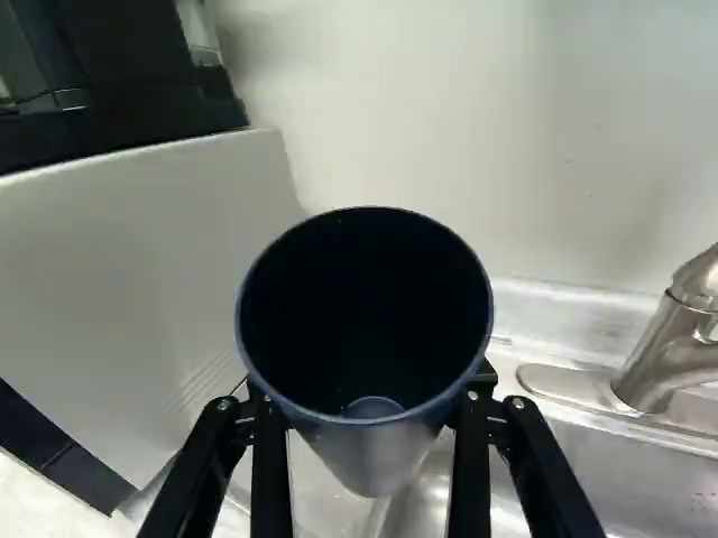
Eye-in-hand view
Check the photo: how much farther is pixel [555, 127] than pixel [162, 213]?
Options: 2.7 cm | 26.5 cm | 12.3 cm | 5.7 cm

5.7 cm

What distance is the faucet seen at [656, 351] from the camera at?
Options: 16.5 cm | 26.9 cm

26.9 cm

Pixel [582, 54] — depth?
Options: 26.5 cm | 57.5 cm

26.5 cm

From this vantage point, how far off is pixel [226, 506]?
Options: 81.6 cm | 56.3 cm | 26.8 cm | 38.8 cm

26.8 cm

what is distance of pixel [70, 471] to the camera
Options: 13.0 cm | 20.9 cm

20.9 cm

